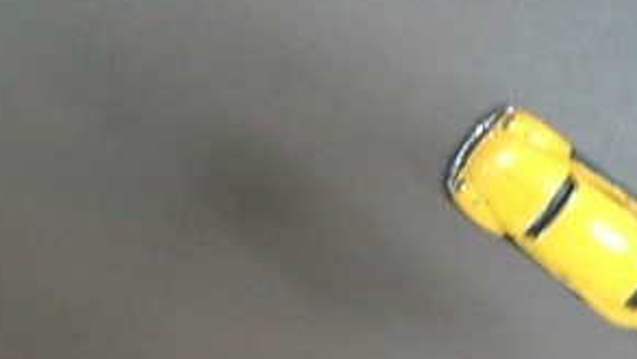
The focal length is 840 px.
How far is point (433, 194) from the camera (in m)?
0.35
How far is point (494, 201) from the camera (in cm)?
31.7
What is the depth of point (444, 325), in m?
0.36
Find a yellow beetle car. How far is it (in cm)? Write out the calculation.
Pixel: (518, 179)
Edges: (543, 267), (611, 179)
Size in the image = √((611 − 543)² + (267 − 179)²) = 111 px
True size ≈ 4.2 cm
Depth = focal length × true size / size in the image = 840 × 4.2 / 111 = 31.8 cm
